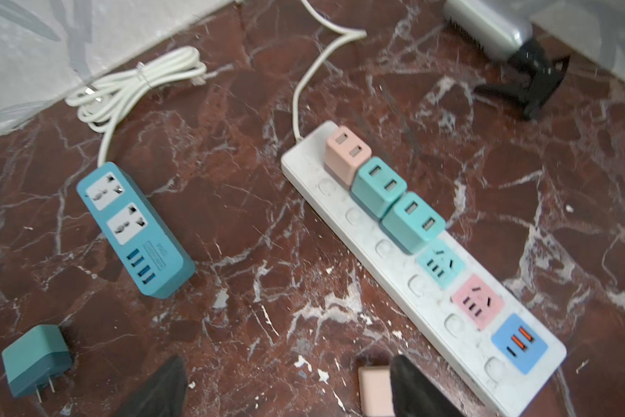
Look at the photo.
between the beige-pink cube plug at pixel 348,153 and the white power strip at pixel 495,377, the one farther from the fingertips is the white power strip.
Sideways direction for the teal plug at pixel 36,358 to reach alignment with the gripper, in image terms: right.
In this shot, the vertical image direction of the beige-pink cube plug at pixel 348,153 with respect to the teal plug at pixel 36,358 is up.
